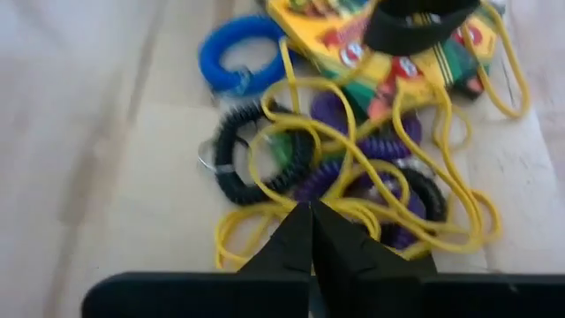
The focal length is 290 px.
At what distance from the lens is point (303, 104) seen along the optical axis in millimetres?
154

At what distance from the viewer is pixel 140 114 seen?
0.149 meters

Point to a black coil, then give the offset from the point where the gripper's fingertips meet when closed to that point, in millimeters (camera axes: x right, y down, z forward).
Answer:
(256, 155), offset (-24, -23, 34)

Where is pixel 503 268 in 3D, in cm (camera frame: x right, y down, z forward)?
(10.0, 4.9, 12.9)

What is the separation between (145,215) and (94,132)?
0.174 ft

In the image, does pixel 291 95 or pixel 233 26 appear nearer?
pixel 291 95

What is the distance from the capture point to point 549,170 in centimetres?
14.8

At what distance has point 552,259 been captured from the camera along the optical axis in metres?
0.132

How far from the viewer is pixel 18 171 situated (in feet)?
0.442

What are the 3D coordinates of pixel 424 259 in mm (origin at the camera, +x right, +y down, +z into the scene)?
(57, 40, 117)

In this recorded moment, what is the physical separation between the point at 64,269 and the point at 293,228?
0.108 meters

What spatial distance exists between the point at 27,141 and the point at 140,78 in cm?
6.2

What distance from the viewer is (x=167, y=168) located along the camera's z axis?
0.456ft

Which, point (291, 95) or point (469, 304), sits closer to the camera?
point (469, 304)

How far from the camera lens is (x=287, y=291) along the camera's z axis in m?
0.035

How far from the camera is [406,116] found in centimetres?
13.4

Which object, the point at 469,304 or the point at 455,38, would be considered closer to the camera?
the point at 469,304

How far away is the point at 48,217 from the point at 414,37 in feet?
0.608
